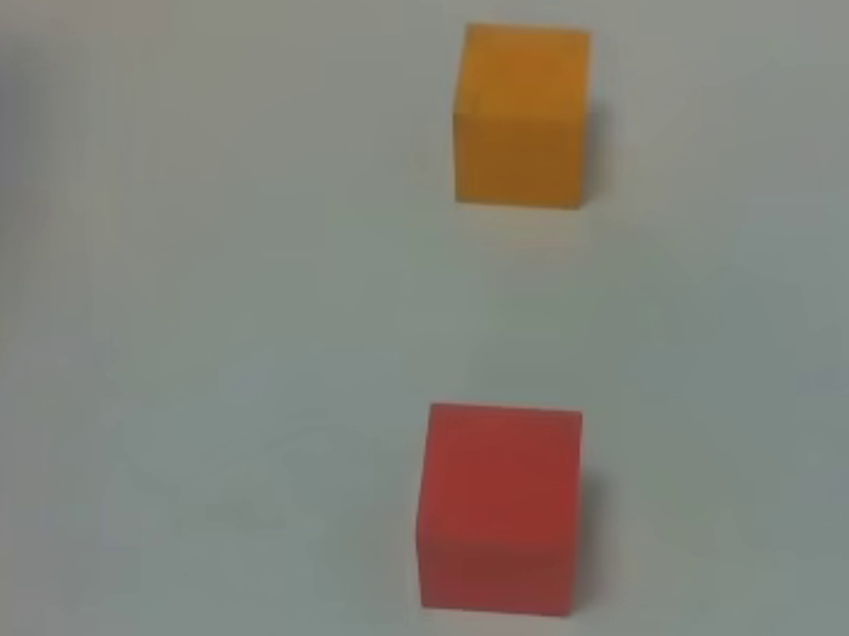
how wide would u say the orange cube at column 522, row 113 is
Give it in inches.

I'd estimate 1.6 inches.

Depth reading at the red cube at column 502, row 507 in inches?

Roughly 14.5 inches.

